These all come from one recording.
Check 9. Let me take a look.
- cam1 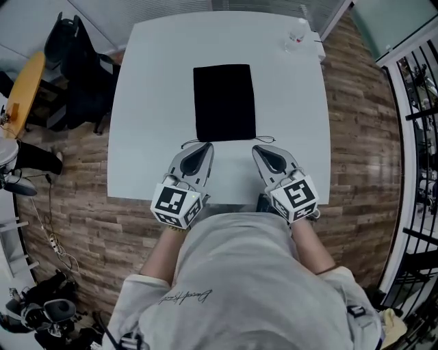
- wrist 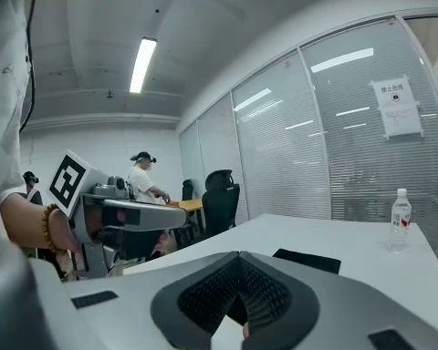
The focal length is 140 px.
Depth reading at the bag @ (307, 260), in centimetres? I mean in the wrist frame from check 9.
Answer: It's 35.3 centimeters away.
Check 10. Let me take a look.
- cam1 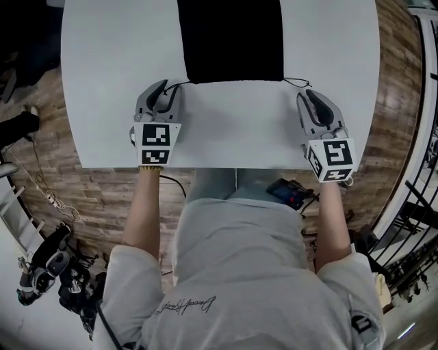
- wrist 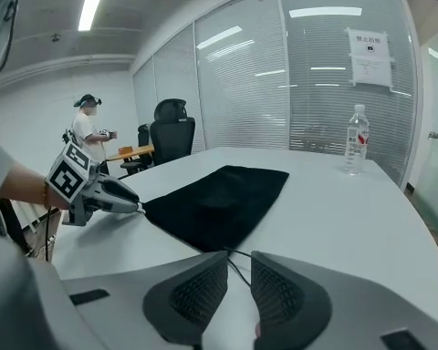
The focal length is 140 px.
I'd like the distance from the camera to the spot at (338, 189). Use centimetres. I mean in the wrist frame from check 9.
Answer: It's 92.6 centimeters away.
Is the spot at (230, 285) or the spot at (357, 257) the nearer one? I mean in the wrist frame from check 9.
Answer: Closer: the spot at (230, 285)
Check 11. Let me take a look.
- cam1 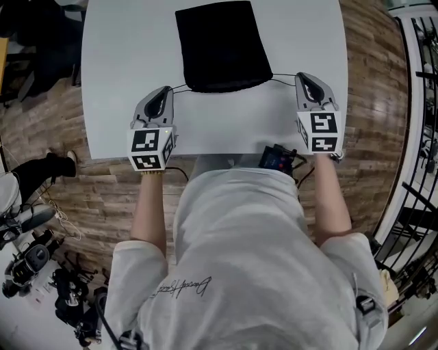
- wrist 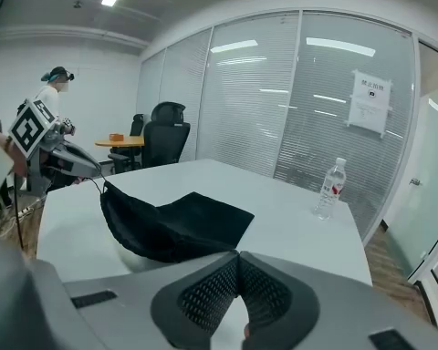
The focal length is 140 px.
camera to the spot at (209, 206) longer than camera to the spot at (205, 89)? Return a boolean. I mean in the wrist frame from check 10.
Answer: false
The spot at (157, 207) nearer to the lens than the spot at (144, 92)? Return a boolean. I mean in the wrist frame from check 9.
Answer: true
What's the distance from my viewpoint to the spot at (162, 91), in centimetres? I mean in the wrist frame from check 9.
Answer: Looks like 296.5 centimeters.
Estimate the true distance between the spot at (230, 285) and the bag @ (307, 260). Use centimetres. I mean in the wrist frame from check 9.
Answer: 45.1 centimeters or so.
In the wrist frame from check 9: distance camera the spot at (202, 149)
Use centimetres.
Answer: Approximately 269.2 centimeters.
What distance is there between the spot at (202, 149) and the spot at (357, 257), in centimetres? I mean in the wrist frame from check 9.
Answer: About 265.2 centimeters apart.
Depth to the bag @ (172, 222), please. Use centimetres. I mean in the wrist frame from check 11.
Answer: Estimated at 33.3 centimeters.
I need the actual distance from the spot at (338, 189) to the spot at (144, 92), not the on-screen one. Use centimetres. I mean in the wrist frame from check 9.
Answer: Best guess: 347.7 centimeters.
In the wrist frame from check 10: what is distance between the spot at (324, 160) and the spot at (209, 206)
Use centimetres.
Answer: I'd say 53.8 centimeters.
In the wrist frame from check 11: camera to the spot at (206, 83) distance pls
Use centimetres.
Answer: It's about 157.1 centimeters away.
